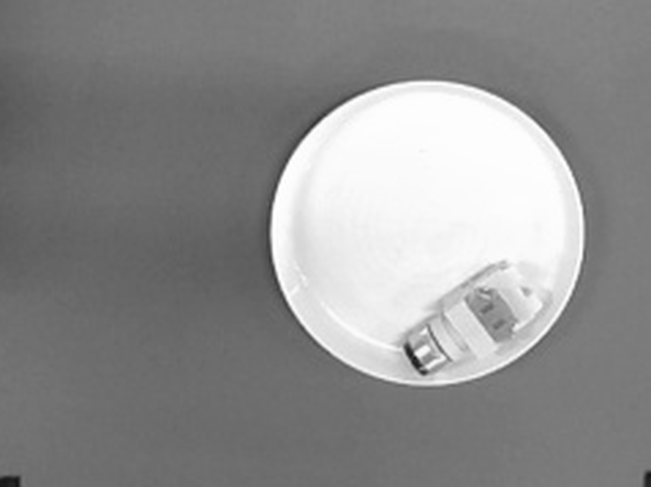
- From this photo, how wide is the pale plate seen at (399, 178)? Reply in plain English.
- Approximately 18.6 cm.
